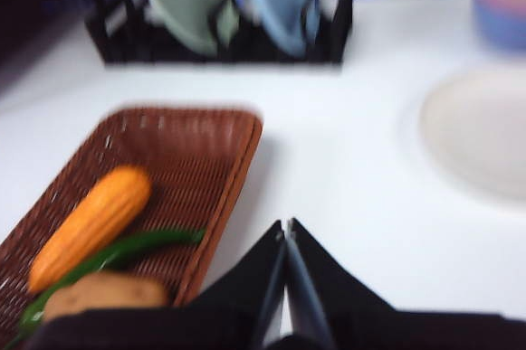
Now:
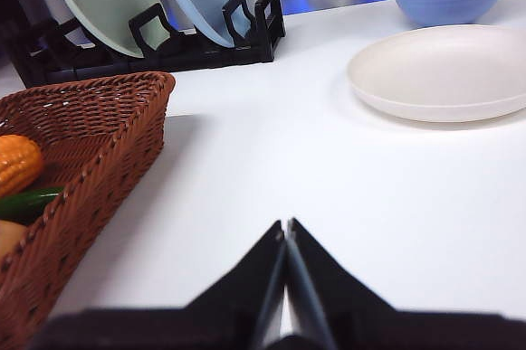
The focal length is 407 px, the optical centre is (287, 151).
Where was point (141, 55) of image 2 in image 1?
[215, 51]
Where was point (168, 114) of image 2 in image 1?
hidden
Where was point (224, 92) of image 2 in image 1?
[297, 105]
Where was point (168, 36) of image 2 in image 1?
[237, 20]
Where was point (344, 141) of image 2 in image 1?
[414, 194]
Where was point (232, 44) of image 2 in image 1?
[303, 47]
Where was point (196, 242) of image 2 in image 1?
hidden
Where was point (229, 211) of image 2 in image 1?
hidden
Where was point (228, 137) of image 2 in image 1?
[305, 168]
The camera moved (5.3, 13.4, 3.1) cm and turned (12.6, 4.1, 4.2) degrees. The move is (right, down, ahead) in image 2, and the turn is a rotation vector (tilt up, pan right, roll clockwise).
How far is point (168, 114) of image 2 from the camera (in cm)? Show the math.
Match in image 1: hidden, so can't triangulate
Depth ~ 49.1 cm
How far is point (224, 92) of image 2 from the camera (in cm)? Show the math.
Match in image 1: (297, 105)
Lens distortion: small
With the camera's turn undone = (297, 105) rotated by (-12.6, -4.1, -4.2) degrees = (268, 195)
Shift in y = 195 - 92 = 103 px
Pixels from centre = 195 - 151 = 44 px
Depth = (focal length * move down - pixels from centre * move ahead) / shift = (407 * 13.4 - 44 * 3.1) / 103 = (5453.8 - 136.4) / 103 = 5317.4 / 103 = 51.6 cm
